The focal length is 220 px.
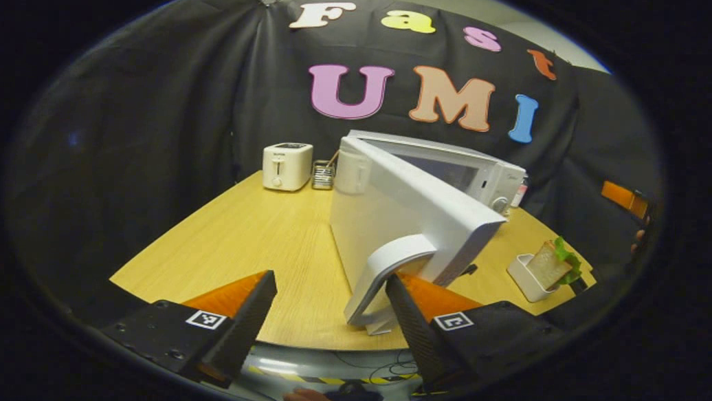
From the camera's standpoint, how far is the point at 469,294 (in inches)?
11.82

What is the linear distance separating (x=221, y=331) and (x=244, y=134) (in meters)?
0.885

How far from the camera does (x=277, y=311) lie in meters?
0.229

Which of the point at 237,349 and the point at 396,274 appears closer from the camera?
the point at 237,349

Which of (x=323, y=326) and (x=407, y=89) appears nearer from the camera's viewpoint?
(x=323, y=326)

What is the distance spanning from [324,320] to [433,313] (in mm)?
190

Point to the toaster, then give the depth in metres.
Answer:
(287,166), 0.578 metres

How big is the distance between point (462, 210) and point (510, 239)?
55.4 centimetres

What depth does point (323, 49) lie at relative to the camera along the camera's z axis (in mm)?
621

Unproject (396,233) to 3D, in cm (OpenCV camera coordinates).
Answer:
(3.4, 3.2, 18.2)

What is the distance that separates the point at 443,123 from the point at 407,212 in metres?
0.754

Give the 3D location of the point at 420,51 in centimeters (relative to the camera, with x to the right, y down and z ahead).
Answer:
(26.3, -63.1, 62.4)

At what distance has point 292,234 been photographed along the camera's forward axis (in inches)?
15.96

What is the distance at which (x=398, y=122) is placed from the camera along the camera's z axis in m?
0.764

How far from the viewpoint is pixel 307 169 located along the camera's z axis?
0.684m

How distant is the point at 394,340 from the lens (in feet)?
0.684

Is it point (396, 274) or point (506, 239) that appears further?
point (506, 239)

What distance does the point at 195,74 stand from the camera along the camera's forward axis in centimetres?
45.7
